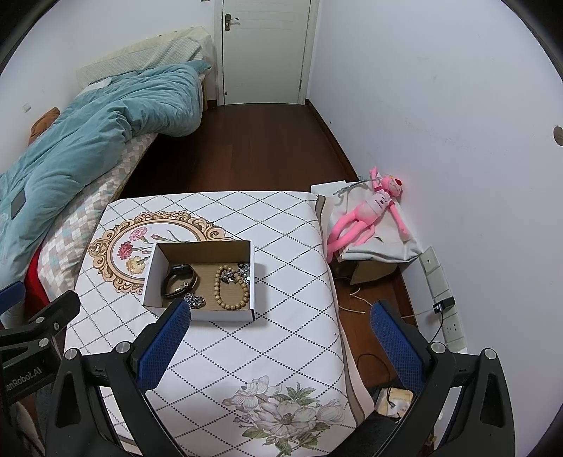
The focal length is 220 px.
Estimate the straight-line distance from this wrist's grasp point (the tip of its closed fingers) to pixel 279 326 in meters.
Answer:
0.24

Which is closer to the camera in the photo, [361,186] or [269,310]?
[269,310]

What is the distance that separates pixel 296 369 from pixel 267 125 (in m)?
1.76

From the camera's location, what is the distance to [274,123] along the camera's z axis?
166.2 cm

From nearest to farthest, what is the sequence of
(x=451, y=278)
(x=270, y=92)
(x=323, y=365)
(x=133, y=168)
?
1. (x=323, y=365)
2. (x=451, y=278)
3. (x=133, y=168)
4. (x=270, y=92)

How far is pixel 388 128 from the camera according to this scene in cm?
77.1

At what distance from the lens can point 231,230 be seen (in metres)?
0.45

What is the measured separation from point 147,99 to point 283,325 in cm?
94.5

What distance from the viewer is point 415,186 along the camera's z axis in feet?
2.22

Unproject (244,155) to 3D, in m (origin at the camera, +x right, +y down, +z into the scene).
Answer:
(-0.232, -0.546, 1.343)

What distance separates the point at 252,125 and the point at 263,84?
608mm

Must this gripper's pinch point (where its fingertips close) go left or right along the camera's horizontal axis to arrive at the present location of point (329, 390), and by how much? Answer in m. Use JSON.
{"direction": "right", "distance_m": 0.078}

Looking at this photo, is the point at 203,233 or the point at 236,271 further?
the point at 203,233

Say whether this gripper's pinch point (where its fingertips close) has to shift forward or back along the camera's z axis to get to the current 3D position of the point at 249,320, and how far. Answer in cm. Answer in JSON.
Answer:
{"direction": "forward", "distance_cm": 20.6}

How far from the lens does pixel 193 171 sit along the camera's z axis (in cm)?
122.7

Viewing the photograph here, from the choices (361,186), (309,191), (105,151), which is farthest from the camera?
(309,191)

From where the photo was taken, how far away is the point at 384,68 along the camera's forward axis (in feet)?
2.18

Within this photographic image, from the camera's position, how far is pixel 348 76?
39.94 inches

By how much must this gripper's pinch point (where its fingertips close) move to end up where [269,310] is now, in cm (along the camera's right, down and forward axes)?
(-1.8, 8.6, 22.7)

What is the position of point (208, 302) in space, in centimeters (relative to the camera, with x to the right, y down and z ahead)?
(-12.4, 11.0, 35.3)

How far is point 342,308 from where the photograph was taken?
31.35 inches

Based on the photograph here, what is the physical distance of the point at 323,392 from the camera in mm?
276

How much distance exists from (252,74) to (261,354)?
7.312 ft

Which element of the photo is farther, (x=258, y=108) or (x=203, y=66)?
(x=258, y=108)

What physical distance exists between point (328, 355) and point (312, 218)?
0.29 m

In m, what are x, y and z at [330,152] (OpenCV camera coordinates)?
(0.363, -0.620, 1.447)

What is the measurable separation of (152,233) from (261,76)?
2.01m
